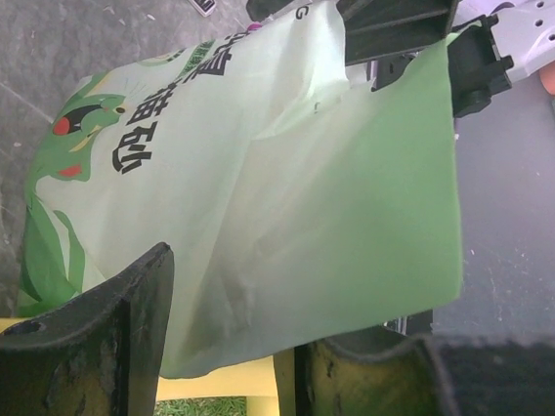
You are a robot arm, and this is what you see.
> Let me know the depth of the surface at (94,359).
approximately 6.9 centimetres
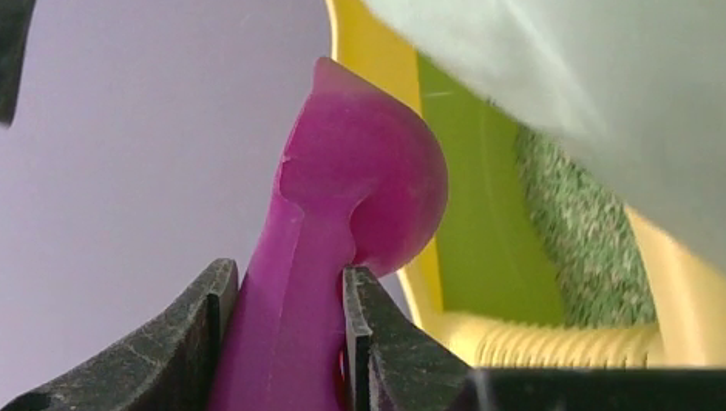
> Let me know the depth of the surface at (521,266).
approximately 43.1 centimetres
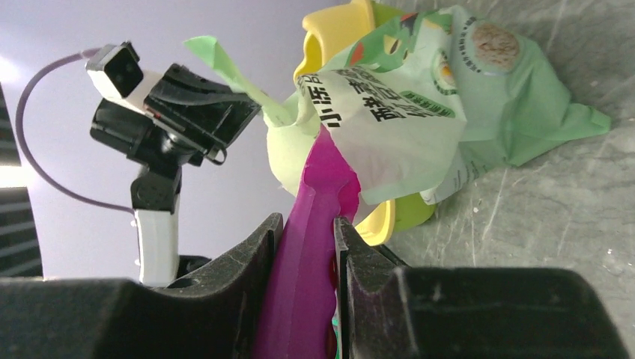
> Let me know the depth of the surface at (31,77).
approximately 80.5 centimetres
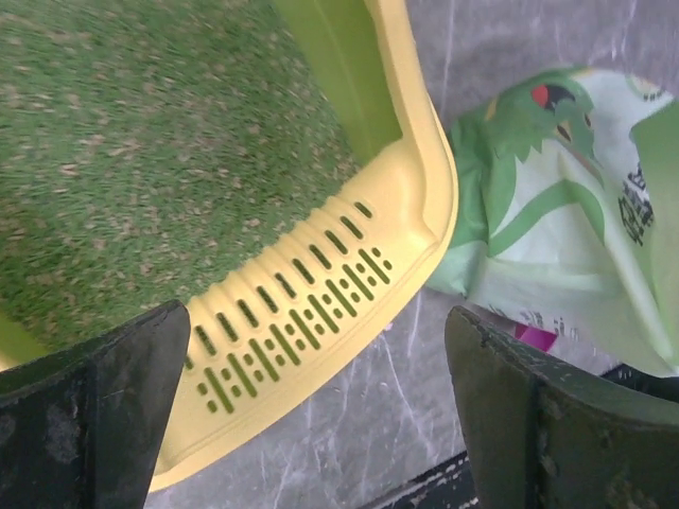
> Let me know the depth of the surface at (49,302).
approximately 25.2 centimetres
